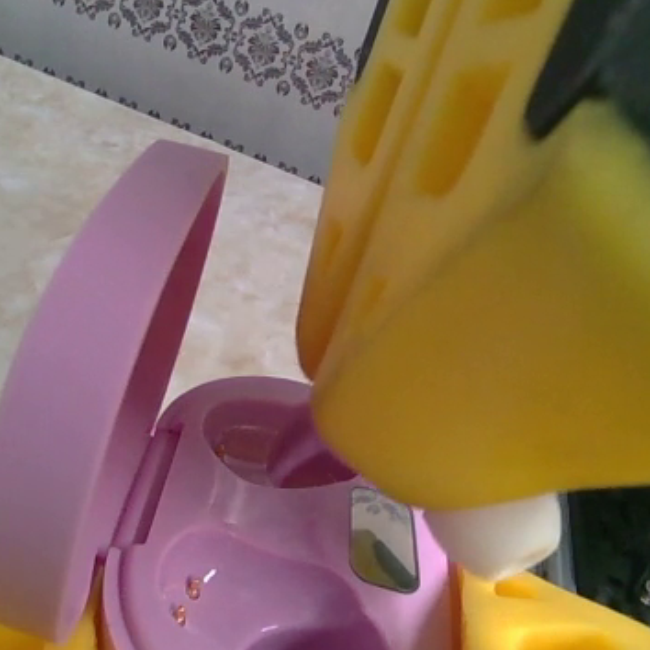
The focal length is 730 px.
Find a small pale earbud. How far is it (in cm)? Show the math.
Pixel: (504, 533)
Edge pixels: (442, 547), (560, 531)
Apparent size = √((560 − 442)² + (547 − 531)²) = 119 px
Actual size ≈ 1.1 cm
Distance from the camera = focal length × actual size ÷ apparent size = 730 × 1.1 ÷ 119 = 6.7 cm
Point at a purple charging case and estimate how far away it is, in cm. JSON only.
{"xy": [252, 621], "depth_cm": 7.7}
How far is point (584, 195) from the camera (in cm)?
3.8
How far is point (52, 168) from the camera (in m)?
0.547
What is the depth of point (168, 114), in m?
0.739
